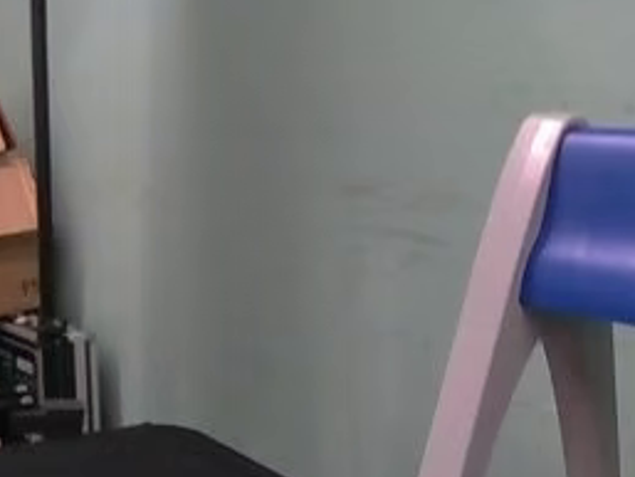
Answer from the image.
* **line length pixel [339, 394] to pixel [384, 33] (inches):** 16.7
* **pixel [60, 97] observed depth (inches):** 72.9
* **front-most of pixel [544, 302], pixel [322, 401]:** pixel [544, 302]
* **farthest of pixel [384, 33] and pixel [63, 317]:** pixel [63, 317]
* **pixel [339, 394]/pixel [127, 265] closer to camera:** pixel [339, 394]
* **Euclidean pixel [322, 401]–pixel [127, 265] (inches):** 22.9
